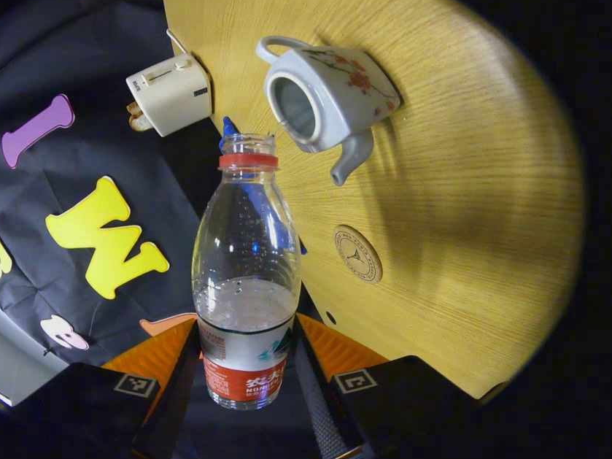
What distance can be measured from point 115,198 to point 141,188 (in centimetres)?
8.5

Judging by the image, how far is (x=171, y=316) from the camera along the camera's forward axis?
607 millimetres

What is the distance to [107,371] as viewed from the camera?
0.048 m

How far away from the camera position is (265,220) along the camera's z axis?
3.96 inches

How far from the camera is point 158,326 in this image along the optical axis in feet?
1.980

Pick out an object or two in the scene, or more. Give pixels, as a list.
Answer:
- tilted water bottle [246, 278]

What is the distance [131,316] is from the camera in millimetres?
561

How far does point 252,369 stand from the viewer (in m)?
0.100

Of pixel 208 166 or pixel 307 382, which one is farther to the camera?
pixel 208 166

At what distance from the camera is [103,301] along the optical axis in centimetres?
51.0

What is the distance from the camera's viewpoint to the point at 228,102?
356 mm

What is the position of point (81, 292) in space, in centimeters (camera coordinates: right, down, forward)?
(-71.3, 25.6, 47.0)

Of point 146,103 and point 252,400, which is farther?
point 146,103

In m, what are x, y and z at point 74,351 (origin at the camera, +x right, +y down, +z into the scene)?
(-0.967, 0.663, 0.497)

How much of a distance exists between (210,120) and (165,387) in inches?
26.09

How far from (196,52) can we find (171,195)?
1.363ft

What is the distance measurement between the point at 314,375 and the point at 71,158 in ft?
2.547

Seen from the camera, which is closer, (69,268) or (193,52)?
(193,52)
